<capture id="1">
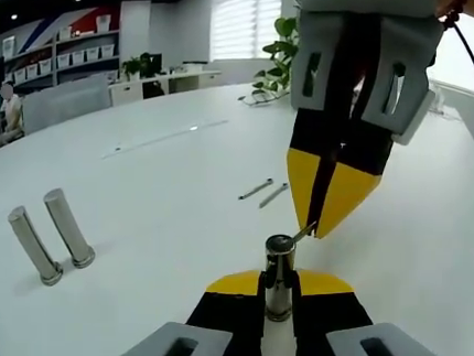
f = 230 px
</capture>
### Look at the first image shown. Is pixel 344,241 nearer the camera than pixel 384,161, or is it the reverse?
pixel 384,161

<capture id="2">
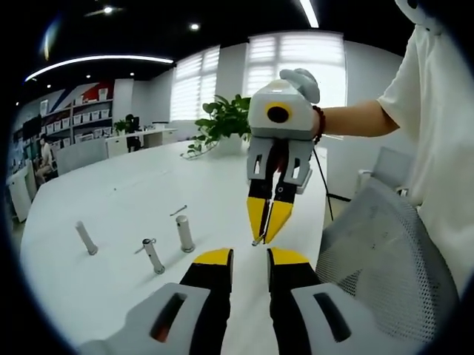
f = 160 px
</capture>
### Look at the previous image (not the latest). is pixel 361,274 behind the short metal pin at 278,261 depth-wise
yes

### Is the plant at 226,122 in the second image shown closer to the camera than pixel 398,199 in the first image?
no

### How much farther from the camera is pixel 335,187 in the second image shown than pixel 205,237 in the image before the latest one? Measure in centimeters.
192.1

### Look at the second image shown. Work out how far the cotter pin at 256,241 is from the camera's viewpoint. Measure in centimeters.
15.3

